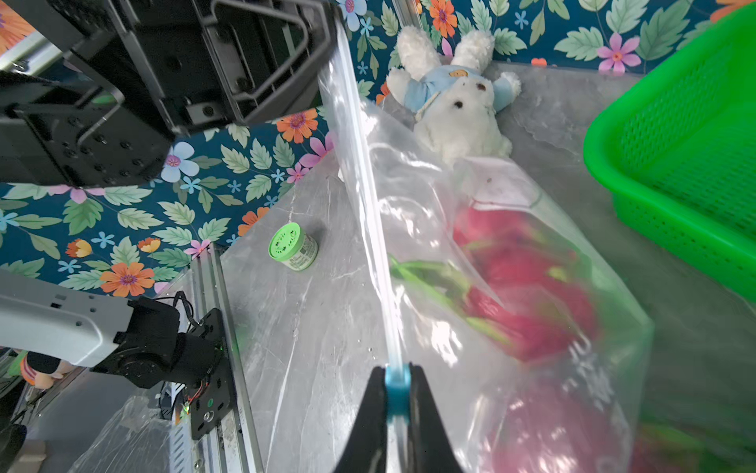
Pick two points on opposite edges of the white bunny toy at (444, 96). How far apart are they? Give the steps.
True size ≈ 20.2 cm
Edges: (391, 93), (513, 100)
Size in pixels = √((513 − 391)² + (100 − 93)²) = 122 px
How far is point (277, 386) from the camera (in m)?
0.372
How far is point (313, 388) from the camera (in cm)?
34.7
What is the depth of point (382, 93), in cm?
75.4
